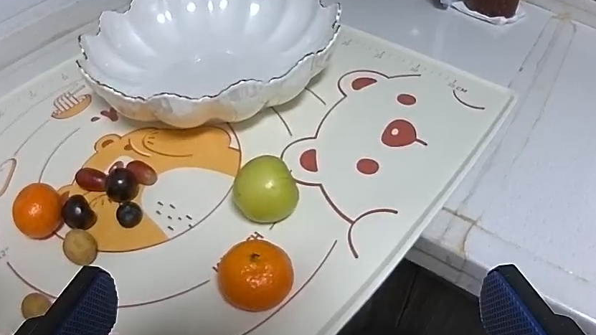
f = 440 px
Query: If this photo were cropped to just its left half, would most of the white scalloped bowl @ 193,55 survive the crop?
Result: yes
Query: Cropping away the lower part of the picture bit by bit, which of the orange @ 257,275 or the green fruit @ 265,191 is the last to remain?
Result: the green fruit
